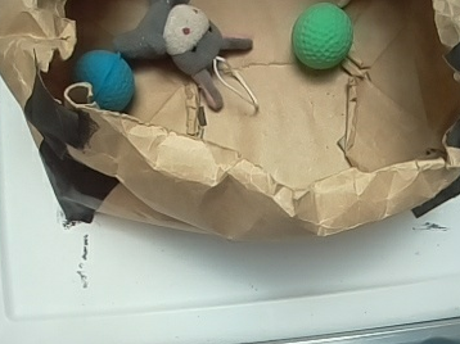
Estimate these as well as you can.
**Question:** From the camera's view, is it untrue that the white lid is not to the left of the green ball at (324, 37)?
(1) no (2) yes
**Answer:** 2

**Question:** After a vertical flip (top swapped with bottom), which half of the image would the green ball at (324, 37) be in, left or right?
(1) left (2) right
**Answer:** 2

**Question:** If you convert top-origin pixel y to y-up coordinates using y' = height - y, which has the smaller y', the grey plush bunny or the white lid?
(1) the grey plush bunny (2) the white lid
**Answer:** 2

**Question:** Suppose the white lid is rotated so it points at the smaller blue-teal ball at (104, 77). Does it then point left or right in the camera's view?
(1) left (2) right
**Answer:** 1

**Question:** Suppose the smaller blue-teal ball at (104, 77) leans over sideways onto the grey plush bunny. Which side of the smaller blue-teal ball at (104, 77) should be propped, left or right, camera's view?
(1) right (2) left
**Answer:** 1

